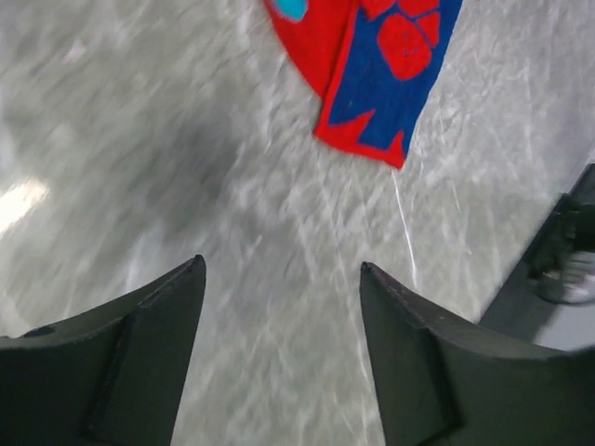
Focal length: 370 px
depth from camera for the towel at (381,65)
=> 0.294m
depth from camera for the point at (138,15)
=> 0.214m
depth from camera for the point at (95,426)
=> 0.072m
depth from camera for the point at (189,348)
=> 0.129m
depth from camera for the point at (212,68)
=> 0.238m
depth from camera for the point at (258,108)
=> 0.256m
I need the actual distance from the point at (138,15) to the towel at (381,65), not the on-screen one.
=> 0.182m
